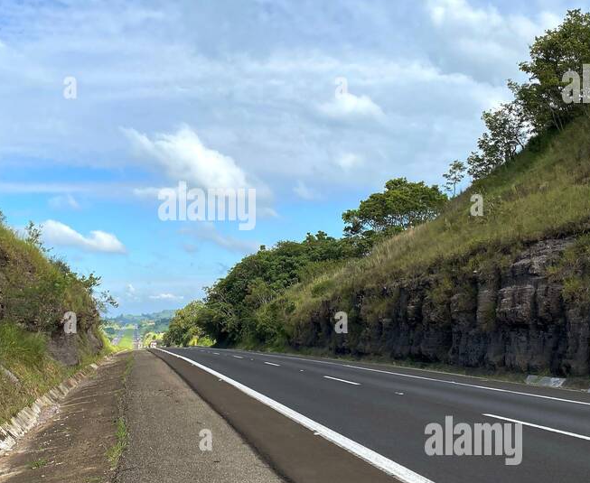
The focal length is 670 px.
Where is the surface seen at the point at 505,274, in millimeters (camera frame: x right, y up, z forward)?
(8491, -1354, 28962)

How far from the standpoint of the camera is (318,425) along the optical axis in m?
12.0

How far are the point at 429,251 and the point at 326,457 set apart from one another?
32.5m

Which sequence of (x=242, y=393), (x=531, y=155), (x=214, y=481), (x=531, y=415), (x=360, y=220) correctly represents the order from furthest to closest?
(x=360, y=220)
(x=531, y=155)
(x=242, y=393)
(x=531, y=415)
(x=214, y=481)

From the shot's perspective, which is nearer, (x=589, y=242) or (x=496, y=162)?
(x=589, y=242)

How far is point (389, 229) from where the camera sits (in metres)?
78.0

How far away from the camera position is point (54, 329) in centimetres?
2719

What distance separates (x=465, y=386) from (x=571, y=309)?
5.21m

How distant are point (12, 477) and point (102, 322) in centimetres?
4991

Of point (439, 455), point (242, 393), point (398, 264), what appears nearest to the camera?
point (439, 455)

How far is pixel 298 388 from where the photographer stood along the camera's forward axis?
19.7m

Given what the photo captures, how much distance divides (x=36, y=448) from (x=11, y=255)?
12.8 meters

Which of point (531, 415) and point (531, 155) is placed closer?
point (531, 415)

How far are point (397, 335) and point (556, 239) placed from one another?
550 inches

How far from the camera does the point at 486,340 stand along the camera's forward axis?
97.2ft

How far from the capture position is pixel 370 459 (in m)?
8.85

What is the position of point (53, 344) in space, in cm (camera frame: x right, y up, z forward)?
(-1064, -455, 2848)

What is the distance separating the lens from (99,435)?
1163cm

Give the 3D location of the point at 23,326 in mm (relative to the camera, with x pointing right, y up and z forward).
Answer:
(-8945, -2813, 21206)

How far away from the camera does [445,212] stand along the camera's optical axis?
181 feet

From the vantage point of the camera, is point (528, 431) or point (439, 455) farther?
point (528, 431)

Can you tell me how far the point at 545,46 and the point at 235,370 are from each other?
3430 centimetres

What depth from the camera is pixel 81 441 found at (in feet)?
37.3
